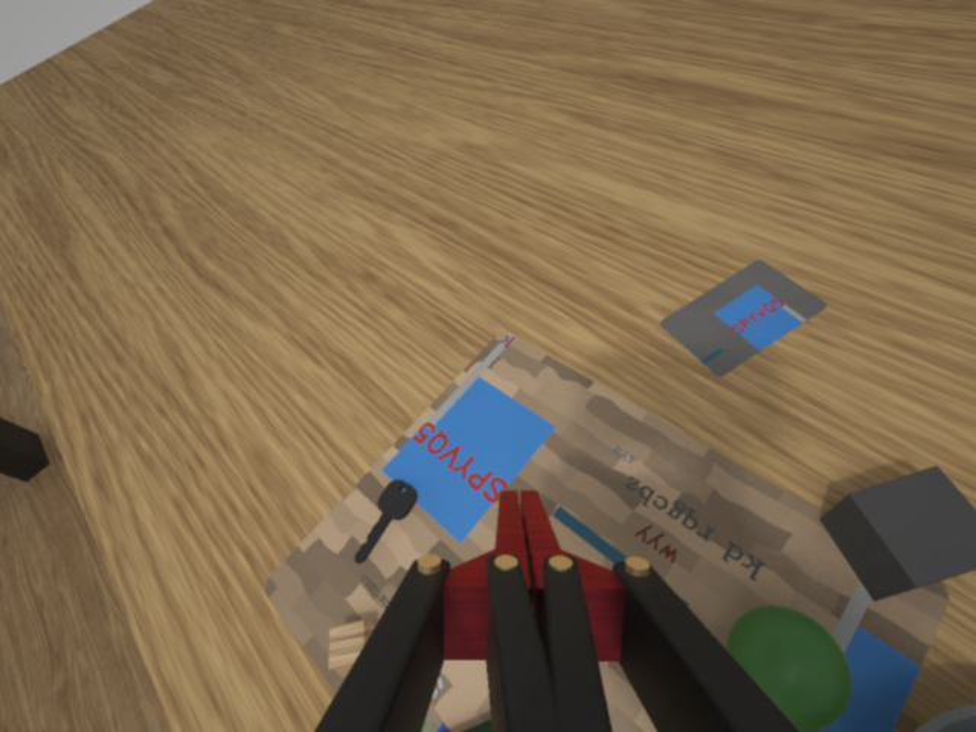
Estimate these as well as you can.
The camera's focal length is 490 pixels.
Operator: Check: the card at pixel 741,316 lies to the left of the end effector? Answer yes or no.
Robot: No.
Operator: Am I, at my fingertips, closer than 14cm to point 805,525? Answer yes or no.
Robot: No.
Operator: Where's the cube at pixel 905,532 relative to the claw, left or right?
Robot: right
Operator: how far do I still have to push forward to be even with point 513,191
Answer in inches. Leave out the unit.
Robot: 12.7
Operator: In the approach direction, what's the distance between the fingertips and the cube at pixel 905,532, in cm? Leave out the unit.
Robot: 5.2
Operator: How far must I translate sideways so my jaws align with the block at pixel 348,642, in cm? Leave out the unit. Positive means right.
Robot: -7.7
